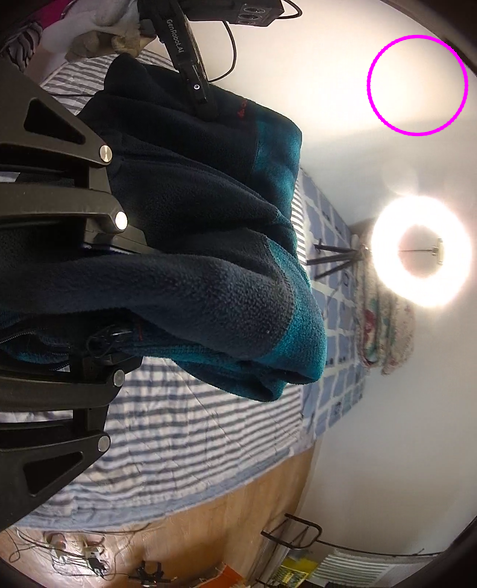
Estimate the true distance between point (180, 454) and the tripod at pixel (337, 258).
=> 24.0 inches.
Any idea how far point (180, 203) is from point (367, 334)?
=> 45.0 inches.
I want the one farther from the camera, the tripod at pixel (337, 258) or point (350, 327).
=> Point (350, 327).
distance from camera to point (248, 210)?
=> 5.3 inches.
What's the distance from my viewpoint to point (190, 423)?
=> 12.3 inches.
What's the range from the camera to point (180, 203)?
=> 4.9 inches.
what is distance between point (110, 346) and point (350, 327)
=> 42.0 inches.
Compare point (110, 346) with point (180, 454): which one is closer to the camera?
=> Point (110, 346).
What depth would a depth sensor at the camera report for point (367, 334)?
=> 37.4 inches.
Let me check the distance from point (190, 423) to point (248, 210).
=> 12.5 inches.
